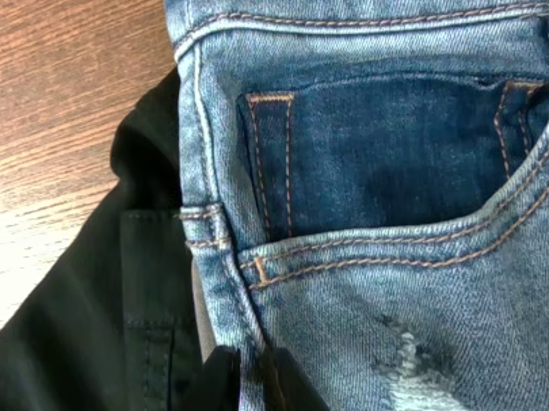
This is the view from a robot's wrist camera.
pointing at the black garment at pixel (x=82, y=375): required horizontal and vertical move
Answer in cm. You'd go 5.9 cm to the left and 4.7 cm down.
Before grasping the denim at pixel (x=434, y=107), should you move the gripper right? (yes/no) yes
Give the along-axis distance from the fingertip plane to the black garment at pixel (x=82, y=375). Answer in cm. Roughly 4.3 cm ahead of the tips.
